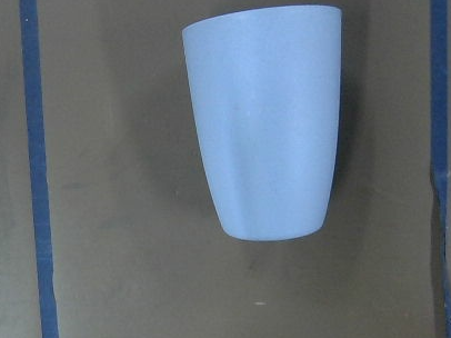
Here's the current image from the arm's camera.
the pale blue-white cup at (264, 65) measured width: 0.07 m
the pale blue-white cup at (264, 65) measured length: 0.11 m
